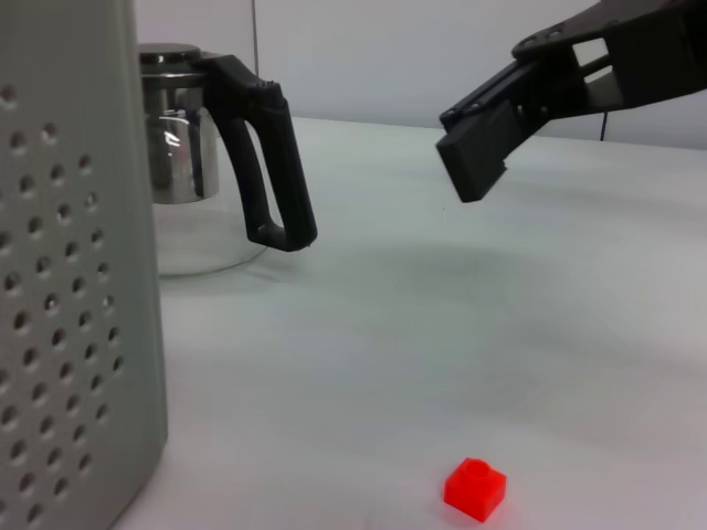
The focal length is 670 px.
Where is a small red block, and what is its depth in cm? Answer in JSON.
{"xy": [476, 488], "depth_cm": 22.7}
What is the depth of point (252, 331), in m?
0.338
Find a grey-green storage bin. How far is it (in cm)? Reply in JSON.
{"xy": [67, 287], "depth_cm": 17.4}
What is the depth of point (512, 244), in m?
0.443
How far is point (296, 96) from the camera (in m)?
0.791
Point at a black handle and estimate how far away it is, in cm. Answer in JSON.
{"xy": [289, 171], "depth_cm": 35.9}
